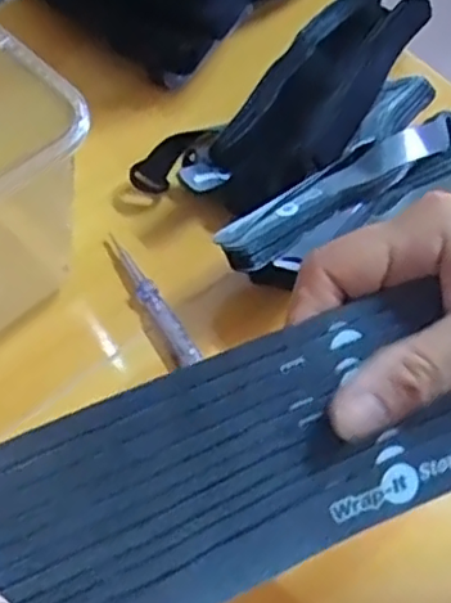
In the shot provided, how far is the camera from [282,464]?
0.243 meters

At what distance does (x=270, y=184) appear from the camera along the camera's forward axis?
1.543 ft

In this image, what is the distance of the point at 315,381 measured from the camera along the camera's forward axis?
0.247 metres

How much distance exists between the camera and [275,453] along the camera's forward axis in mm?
243

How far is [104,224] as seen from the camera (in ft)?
1.634

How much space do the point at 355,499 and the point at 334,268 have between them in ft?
0.244

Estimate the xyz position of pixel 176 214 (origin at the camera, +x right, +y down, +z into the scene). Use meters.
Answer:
(-0.032, -0.057, 0.502)

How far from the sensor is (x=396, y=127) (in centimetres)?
48.6

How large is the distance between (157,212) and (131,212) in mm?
17

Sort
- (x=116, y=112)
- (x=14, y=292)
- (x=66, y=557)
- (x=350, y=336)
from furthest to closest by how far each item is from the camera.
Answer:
1. (x=116, y=112)
2. (x=14, y=292)
3. (x=350, y=336)
4. (x=66, y=557)

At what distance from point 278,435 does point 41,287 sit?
0.867 ft

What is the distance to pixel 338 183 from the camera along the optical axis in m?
0.447

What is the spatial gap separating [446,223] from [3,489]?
15.7 centimetres

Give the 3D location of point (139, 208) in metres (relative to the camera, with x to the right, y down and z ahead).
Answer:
(-0.057, -0.061, 0.508)

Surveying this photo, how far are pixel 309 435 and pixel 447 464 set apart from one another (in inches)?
1.84

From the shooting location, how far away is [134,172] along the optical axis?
497 millimetres

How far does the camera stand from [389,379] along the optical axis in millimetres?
235

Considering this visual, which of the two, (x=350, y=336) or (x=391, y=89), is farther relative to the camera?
(x=391, y=89)

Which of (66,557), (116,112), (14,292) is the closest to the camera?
(66,557)

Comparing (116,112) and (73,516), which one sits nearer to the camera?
(73,516)

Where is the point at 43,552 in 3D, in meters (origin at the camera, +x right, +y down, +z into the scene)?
(-0.052, 0.072, 0.221)

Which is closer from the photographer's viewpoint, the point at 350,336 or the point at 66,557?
the point at 66,557

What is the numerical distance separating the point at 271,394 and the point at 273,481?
0.090 feet
